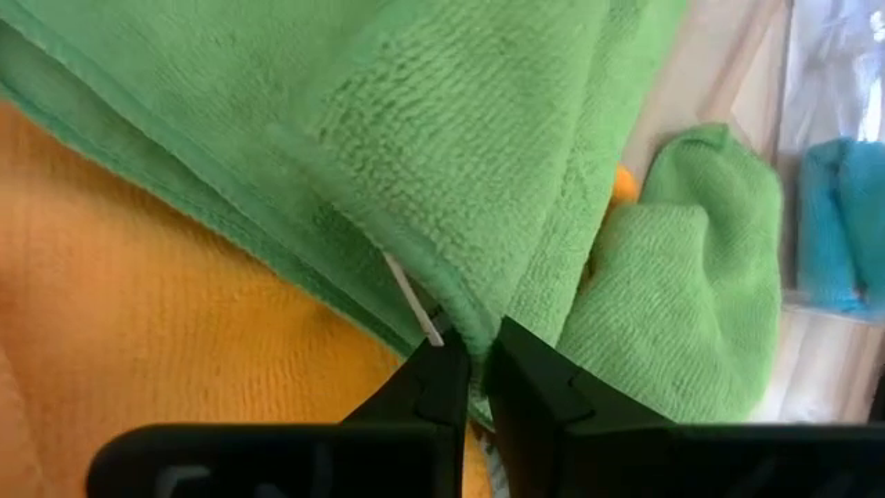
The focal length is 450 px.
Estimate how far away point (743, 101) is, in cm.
25.6
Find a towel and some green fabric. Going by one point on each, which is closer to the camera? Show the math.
Towel: pixel (840, 256), depth ≈ 25.9 cm
Green fabric: pixel (351, 129), depth ≈ 9.0 cm
Compare the depths: 9.0 < 25.9
Closer: green fabric
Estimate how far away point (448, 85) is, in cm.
9.4
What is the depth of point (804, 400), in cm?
30.6
